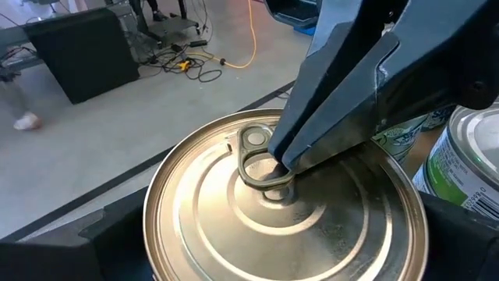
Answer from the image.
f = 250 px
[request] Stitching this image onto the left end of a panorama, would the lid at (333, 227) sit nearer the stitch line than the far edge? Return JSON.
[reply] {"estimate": "yes"}
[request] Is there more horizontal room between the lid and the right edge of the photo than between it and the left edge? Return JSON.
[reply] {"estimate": "no"}
